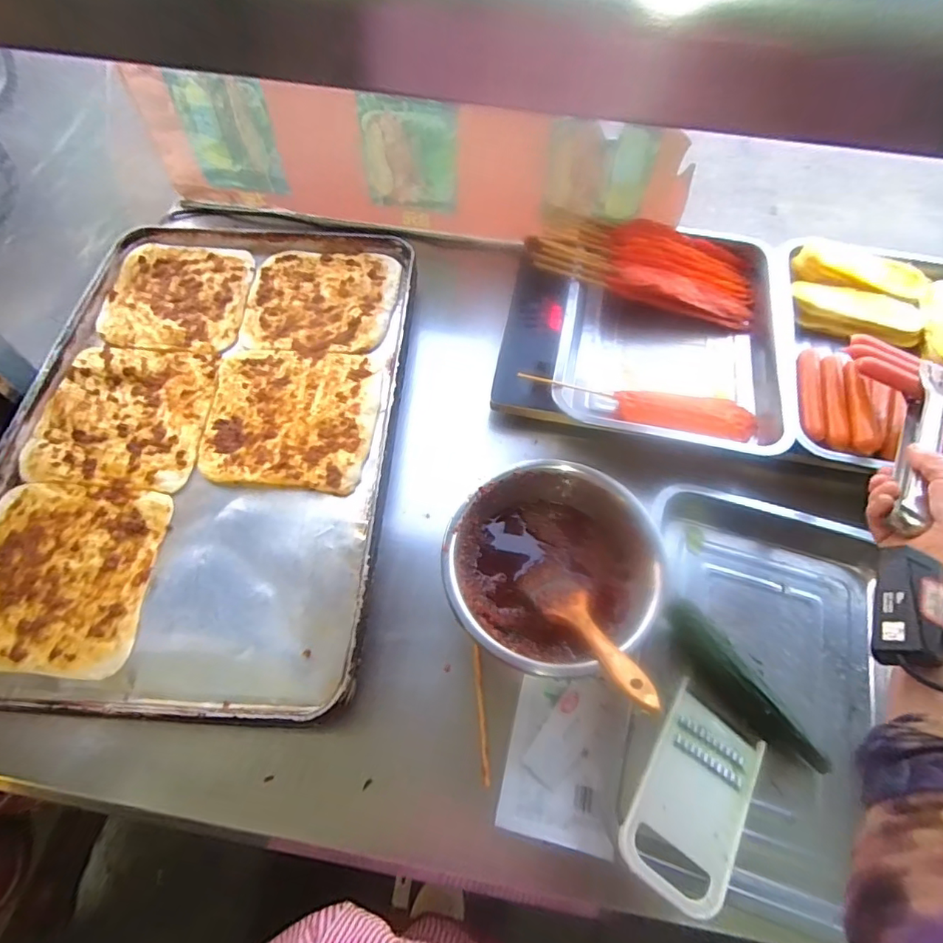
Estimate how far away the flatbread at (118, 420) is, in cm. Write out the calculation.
Edges: (20, 478), (215, 361)
Physical size ≈ 25.7 cm
Size in the image = √((215 − 20)² + (478 − 361)²) = 227 px
Focal length ≈ 530 px
Depth = focal length × physical size ÷ size in the image = 530 × 25.7 ÷ 227 = 60.0 cm
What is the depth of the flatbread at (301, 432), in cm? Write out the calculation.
Edges: (205, 424), (375, 424)
Physical size ≈ 19.4 cm
Size in the image = 375 − 205 = 170 px
Depth = focal length × physical size ÷ size in the image = 530 × 19.4 ÷ 170 = 60.5 cm
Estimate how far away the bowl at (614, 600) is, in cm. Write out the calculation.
Edges: (441, 568), (661, 568)
Physical size ≈ 21.2 cm
Size in the image = 661 − 441 = 220 px
Depth = focal length × physical size ÷ size in the image = 530 × 21.2 ÷ 220 = 51.1 cm
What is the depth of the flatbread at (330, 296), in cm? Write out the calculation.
Edges: (247, 300), (396, 304)
Physical size ≈ 19.3 cm
Size in the image = √((396 − 247)² + (304 − 300)²) = 149 px
Depth = focal length × physical size ÷ size in the image = 530 × 19.3 ÷ 149 = 68.7 cm
